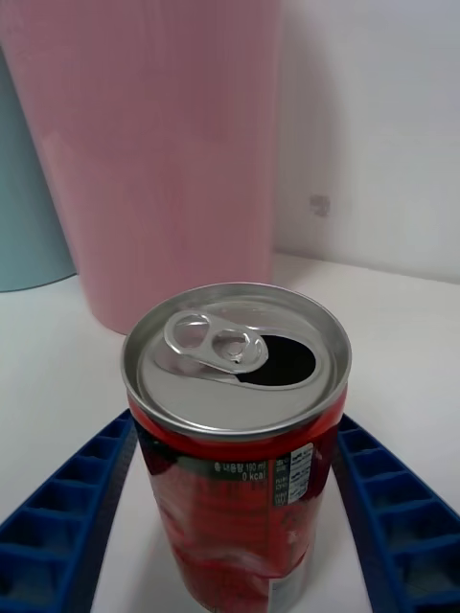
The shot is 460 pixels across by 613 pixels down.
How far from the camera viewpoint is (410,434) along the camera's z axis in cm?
18.5

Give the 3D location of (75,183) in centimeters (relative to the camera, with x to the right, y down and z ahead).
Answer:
(-8.3, -7.0, 20.7)

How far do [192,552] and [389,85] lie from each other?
293mm

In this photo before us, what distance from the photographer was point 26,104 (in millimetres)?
197

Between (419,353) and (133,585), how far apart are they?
19.6 centimetres

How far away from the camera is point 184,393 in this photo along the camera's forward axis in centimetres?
8.0

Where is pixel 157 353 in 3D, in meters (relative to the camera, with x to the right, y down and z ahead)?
(-0.017, 0.011, 0.091)

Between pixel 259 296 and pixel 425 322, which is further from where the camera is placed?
pixel 425 322

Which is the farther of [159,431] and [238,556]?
[238,556]

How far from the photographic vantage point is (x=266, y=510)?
8.4 cm

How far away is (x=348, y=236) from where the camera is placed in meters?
0.32

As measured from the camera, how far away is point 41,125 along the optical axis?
0.20 metres

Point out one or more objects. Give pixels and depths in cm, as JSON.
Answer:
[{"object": "can", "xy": [235, 498], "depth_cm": 8.0}]

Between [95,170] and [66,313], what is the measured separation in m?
0.13

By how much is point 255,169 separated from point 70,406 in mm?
174

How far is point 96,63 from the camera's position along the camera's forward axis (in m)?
0.17

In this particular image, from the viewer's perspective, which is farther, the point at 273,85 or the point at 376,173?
the point at 376,173

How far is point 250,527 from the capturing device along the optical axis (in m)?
0.09
